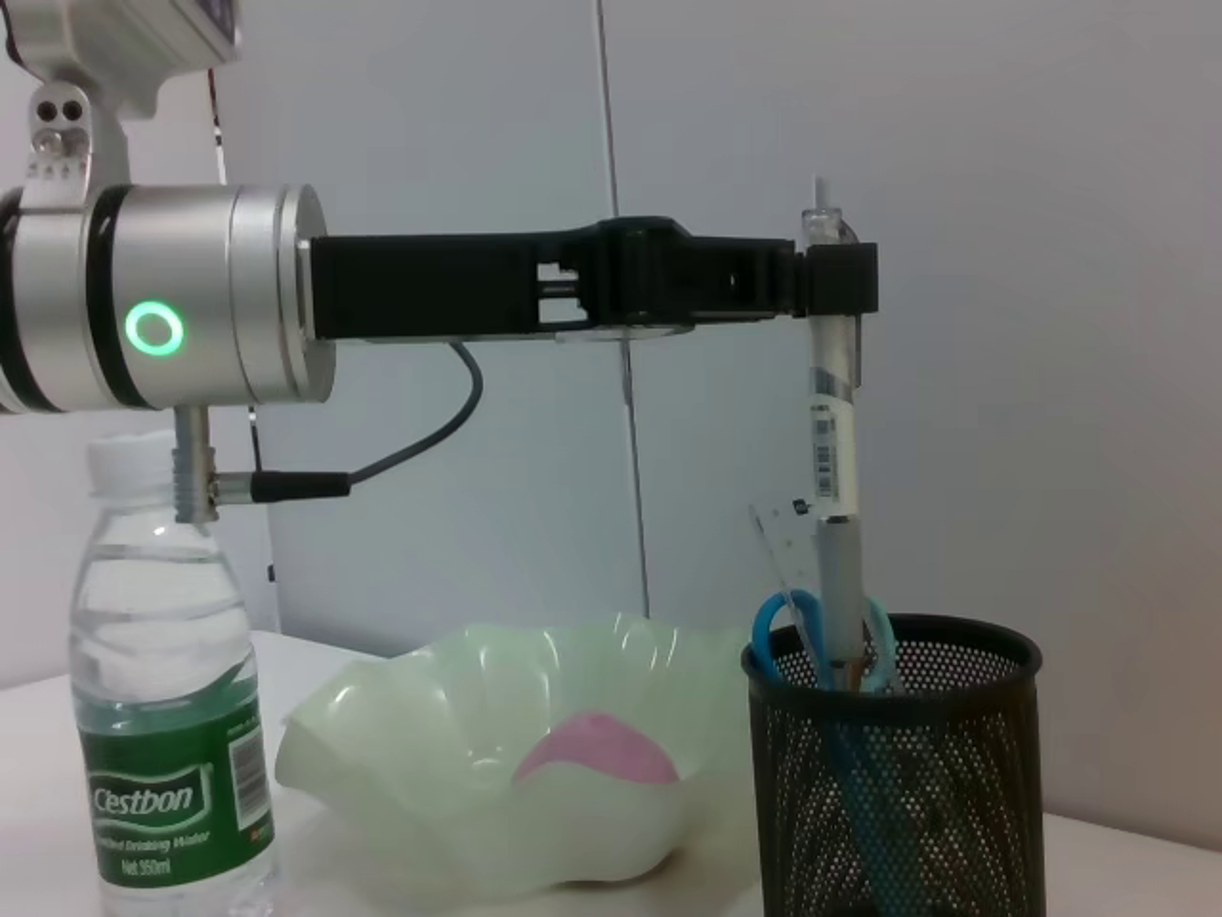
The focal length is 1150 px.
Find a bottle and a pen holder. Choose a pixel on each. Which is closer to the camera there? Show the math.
Bottle: pixel (163, 658), depth: about 38.5 cm
Pen holder: pixel (898, 801), depth: about 30.1 cm
Compare the depths: 30.1 < 38.5
Closer to the camera: pen holder
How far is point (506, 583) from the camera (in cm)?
68.2
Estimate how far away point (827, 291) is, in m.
0.311
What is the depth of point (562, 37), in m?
0.582
